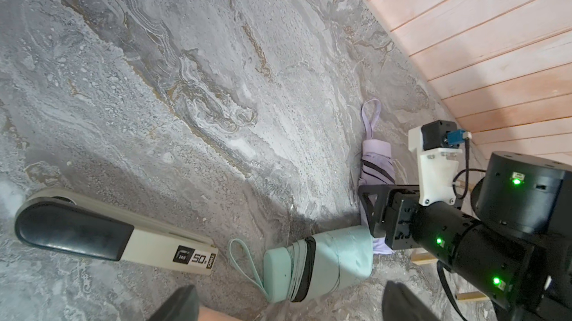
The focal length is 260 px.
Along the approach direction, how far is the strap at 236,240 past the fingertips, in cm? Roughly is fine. 16 centimeters.
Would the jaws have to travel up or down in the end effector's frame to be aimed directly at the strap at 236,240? Down.
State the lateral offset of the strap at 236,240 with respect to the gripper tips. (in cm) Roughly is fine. 6 centimeters left.
